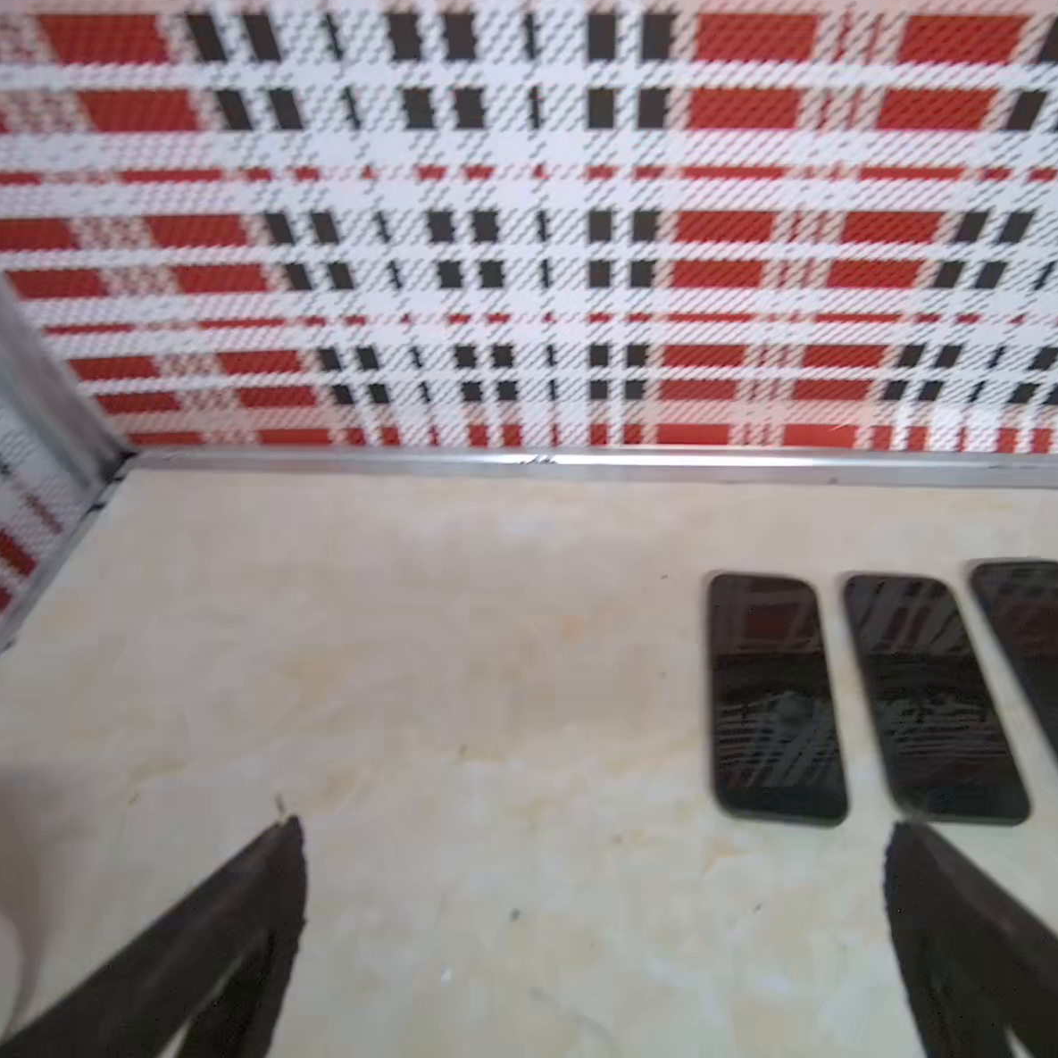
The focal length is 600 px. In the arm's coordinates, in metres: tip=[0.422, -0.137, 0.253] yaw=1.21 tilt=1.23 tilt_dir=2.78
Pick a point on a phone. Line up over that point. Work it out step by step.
Phone: at (932, 706)
Going straight down, the gripper lands at: (589, 1045)
Gap right in the picture: about 0.206 m
Gap up in the picture: about 0.145 m
Picture right, in the arm's axes = (cos(yaw), sin(yaw)) = (cos(1.21), sin(1.21)) = (0.353, 0.936)
Picture up, in the arm's axes = (-sin(yaw), cos(yaw)) = (-0.936, 0.353)
Move = gap right * picture right + gap up * picture up = 0.206 * (0.353, 0.936) + 0.145 * (-0.936, 0.353) = (-0.063, 0.244) m
New position = tip + move = (0.422, -0.137) + (-0.063, 0.244) = (0.359, 0.107) m
Distance to move = sqrt((-0.063)^2 + 0.244^2) = 0.252 m
Lined up to begin with (within 0.02 m)? 0.252 >= 0.02, so no
